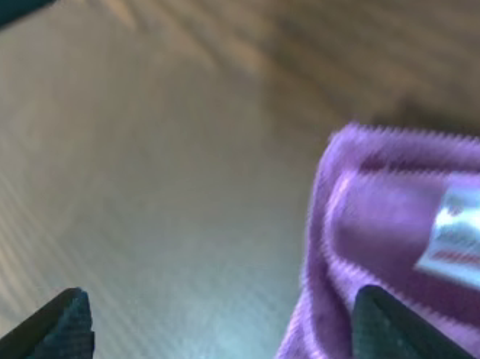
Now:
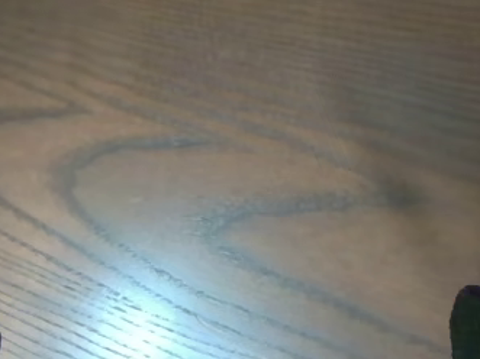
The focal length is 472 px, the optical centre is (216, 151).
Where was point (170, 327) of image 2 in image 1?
out of view
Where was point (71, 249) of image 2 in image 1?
out of view
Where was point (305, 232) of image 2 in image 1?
out of view
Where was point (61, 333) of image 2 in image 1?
out of view
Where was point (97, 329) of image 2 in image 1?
out of view
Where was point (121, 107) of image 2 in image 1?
out of view
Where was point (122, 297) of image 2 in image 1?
out of view
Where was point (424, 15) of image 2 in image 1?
out of view
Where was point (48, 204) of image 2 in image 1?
out of view
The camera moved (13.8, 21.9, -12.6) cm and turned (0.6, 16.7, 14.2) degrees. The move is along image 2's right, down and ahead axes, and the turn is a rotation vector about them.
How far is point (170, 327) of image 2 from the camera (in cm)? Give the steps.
Same point in image 1: out of view, so can't triangulate
Depth ≈ 25.0 cm
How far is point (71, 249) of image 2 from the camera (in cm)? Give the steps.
Same point in image 1: out of view, so can't triangulate
Depth ≈ 27.4 cm
